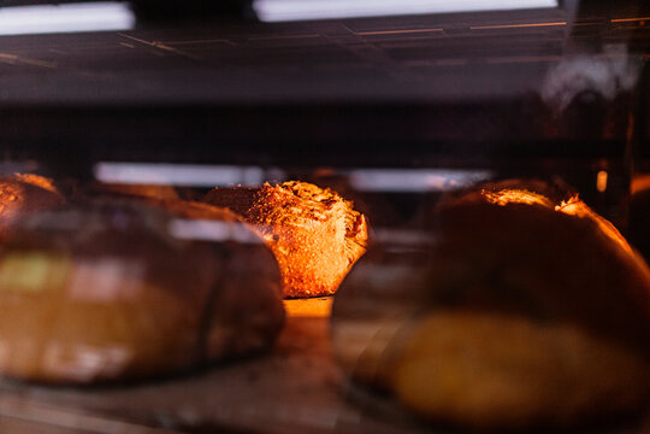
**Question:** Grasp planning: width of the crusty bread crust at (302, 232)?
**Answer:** 0.190 metres

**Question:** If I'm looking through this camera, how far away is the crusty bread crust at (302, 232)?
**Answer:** 1.034 metres

